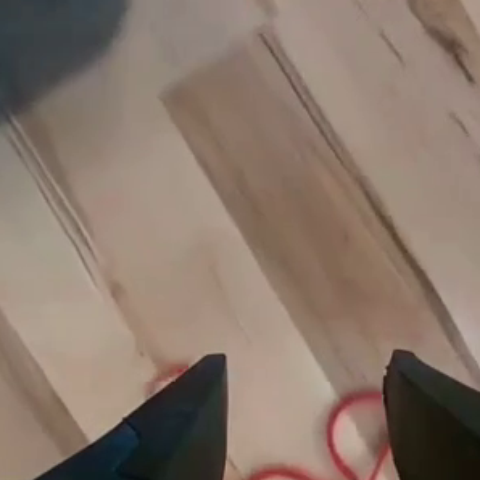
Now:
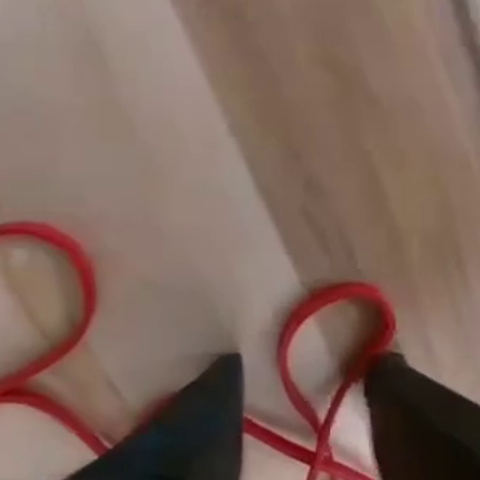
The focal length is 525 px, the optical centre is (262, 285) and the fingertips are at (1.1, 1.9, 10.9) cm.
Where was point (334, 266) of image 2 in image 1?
[354, 382]
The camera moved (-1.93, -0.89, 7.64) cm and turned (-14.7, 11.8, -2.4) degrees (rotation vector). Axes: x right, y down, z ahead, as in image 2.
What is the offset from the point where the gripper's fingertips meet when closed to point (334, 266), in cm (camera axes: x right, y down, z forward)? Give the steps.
In image 1: (354, 382)
Lens distortion: small
Without the rotation = (354, 382) rotated by (14.7, -11.8, 2.4) degrees = (243, 247)
Disparity in x = 243 - 334 = -91 px
Pixels from centre = 243 - 262 = -19 px
Depth = (focal length * move right - pixels from centre * move ahead) / disparity = (525 * (-1.93) - (-19) * 7.64) / (-91) = (-1013.25 - (-145.16)) / (-91) = -868.09 / (-91) = 9.5 cm
Right of the camera = (x - centre x) * depth / focal length = (334 - 262) * 9.5 / 525 = 1.3 cm
Down from the camera = (y - centre y) * depth / focal length = (266 - 285) * 9.5 / 525 = -0.3 cm
Offset = (right, down, depth) - fingertips = (1.3, -0.3, 9.5) - (1.1, 1.9, 10.9) = (0.2, -2.2, -1.4) cm
Would closing now pinch that exact spot? no
